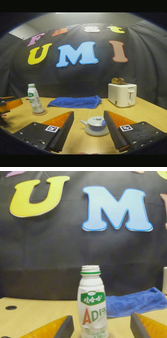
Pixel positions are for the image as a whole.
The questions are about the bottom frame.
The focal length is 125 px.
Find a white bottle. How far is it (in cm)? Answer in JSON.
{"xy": [92, 305], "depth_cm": 23.1}
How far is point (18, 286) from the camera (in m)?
0.561
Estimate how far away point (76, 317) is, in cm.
42.2
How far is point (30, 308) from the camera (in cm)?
46.8
